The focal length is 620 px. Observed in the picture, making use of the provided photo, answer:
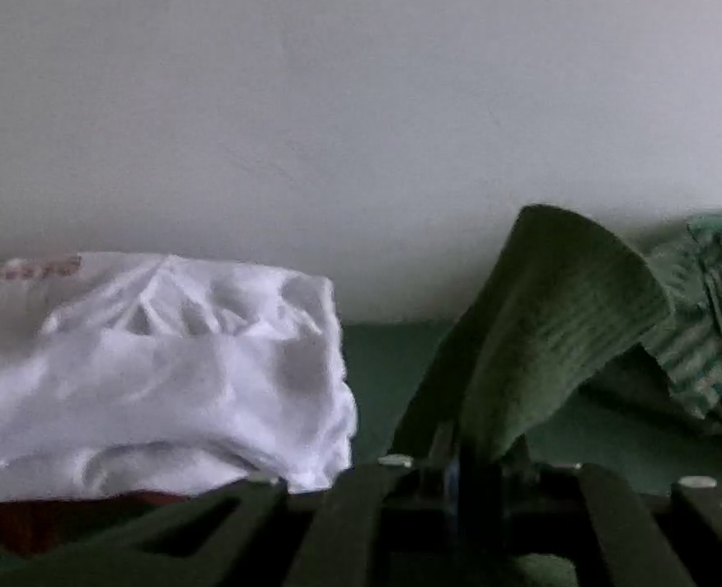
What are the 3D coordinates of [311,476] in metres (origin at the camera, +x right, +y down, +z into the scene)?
(-0.029, 0.098, 0.324)

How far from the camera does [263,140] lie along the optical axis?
43.6cm

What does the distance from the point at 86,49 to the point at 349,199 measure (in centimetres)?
23.2

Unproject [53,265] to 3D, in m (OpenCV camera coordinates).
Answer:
(-0.214, -0.018, 0.386)

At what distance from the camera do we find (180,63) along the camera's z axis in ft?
1.289

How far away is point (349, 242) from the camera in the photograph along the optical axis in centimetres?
49.3

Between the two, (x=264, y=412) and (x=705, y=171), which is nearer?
(x=264, y=412)

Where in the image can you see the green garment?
(556, 315)

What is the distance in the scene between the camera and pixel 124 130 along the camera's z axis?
1.344 feet

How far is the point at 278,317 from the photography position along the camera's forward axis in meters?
0.378

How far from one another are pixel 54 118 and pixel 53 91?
0.063 ft

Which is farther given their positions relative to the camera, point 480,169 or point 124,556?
point 480,169

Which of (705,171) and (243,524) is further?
(705,171)

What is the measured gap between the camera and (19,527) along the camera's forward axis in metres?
0.281

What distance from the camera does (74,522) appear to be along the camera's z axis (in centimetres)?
28.8

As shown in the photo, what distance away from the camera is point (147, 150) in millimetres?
422

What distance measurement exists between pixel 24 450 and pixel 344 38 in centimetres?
32.8

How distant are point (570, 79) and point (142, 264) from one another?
0.345m
